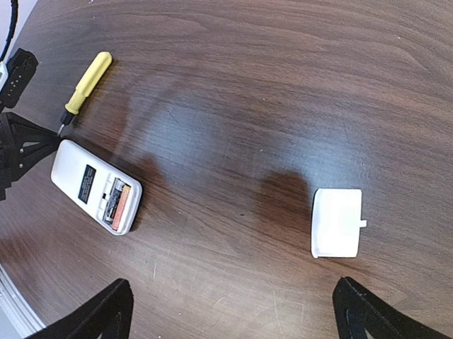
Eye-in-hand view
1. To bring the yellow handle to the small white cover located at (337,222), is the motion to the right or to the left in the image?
right
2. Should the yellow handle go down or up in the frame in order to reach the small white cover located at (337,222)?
down
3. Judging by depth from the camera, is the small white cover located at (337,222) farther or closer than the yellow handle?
closer
